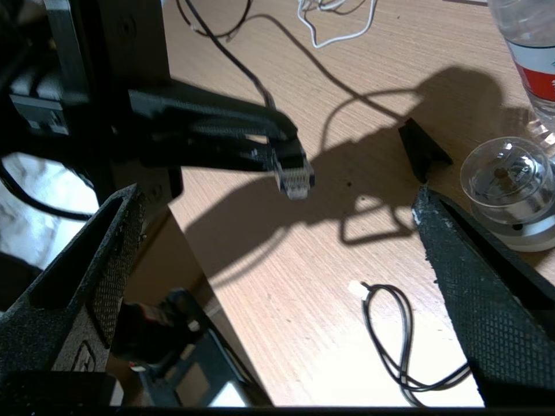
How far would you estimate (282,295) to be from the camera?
16.39 inches

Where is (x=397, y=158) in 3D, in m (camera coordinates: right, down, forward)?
(0.117, -0.048, 0.380)

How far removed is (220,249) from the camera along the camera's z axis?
0.51 meters

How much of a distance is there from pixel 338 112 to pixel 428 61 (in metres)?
0.11

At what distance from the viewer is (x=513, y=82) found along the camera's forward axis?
13.07 inches

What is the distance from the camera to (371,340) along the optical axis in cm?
33.4

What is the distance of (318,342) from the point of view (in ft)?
1.21

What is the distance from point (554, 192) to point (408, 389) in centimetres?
17.6

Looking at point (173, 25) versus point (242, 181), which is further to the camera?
point (173, 25)

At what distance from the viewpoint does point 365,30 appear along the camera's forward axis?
472 millimetres

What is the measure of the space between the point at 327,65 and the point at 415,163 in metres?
0.22

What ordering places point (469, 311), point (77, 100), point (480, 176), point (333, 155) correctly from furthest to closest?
point (333, 155) > point (480, 176) > point (77, 100) > point (469, 311)

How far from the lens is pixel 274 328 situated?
1.340 feet

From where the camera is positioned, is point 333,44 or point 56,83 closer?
point 56,83

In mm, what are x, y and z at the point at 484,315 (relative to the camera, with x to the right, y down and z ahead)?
(45, 24, 86)

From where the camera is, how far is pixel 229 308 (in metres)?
0.46

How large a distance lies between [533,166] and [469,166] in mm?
33
